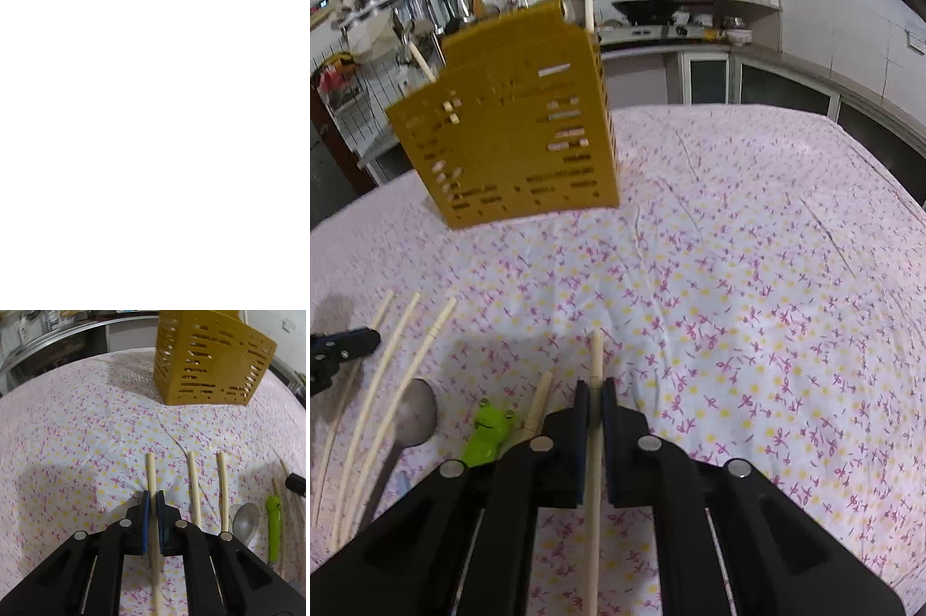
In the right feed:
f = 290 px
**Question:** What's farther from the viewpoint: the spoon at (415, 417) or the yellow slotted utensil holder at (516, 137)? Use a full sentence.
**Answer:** For the spoon at (415, 417) versus the yellow slotted utensil holder at (516, 137), the deeper object is the yellow slotted utensil holder.

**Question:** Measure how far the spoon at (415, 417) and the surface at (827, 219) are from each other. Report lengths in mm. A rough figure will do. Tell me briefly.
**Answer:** Straight-line distance, the spoon at (415, 417) to the surface at (827, 219): 315mm.

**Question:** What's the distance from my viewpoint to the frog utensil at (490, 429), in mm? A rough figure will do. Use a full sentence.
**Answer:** The camera is separated from the frog utensil at (490, 429) by 116mm.

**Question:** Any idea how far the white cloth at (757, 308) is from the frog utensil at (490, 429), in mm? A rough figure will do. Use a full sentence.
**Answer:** Going straight from the white cloth at (757, 308) to the frog utensil at (490, 429) covers 148mm.

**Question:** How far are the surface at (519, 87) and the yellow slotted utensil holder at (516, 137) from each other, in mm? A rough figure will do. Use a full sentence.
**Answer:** The distance separating the surface at (519, 87) and the yellow slotted utensil holder at (516, 137) is roughly 37mm.

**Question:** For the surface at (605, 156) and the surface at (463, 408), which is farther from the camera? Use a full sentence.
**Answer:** Between the surface at (605, 156) and the surface at (463, 408), the object deeper in the scene is the surface at (605, 156).

